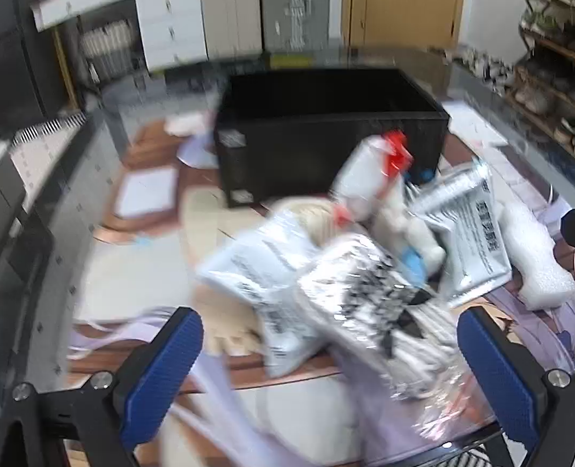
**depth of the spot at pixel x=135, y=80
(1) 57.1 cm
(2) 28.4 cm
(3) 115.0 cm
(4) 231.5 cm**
(1) 57.1 cm

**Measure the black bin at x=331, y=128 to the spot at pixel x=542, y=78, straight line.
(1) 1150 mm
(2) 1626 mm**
(2) 1626 mm

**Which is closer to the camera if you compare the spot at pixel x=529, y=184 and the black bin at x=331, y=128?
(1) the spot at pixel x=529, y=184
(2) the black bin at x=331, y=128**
(2) the black bin at x=331, y=128

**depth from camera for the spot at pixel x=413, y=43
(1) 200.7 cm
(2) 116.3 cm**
(1) 200.7 cm

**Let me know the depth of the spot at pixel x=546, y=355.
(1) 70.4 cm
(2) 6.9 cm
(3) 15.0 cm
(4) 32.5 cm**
(3) 15.0 cm

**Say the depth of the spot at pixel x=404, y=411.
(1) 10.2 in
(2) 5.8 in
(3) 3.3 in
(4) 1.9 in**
(2) 5.8 in

